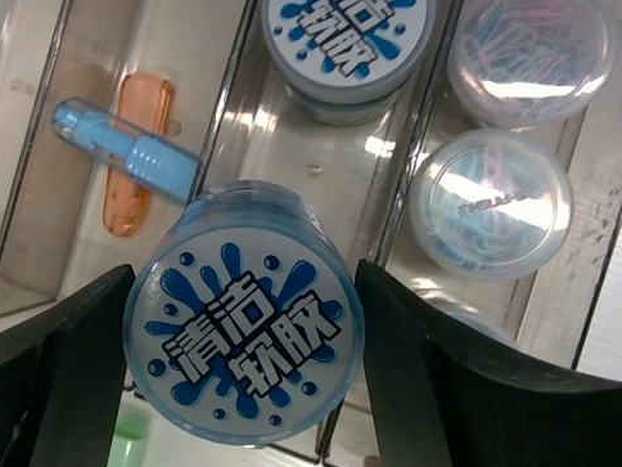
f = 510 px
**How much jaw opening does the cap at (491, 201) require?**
59 mm.

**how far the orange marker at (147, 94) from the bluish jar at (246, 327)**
173 mm.

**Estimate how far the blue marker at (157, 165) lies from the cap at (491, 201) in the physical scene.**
147 mm.

